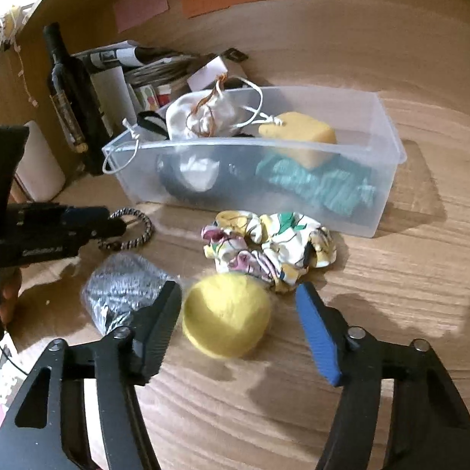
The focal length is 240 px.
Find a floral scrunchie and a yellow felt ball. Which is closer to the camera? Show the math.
Floral scrunchie: pixel (274, 243), depth ≈ 14.9 cm
Yellow felt ball: pixel (227, 316), depth ≈ 10.6 cm
Comparison: 10.6 < 14.9
Closer to the camera: yellow felt ball
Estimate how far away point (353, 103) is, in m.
0.21
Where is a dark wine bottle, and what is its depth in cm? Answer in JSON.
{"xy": [71, 91], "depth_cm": 24.0}
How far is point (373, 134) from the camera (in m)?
0.21
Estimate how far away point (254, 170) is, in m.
0.16
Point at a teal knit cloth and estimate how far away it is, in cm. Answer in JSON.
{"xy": [316, 186], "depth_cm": 14.8}
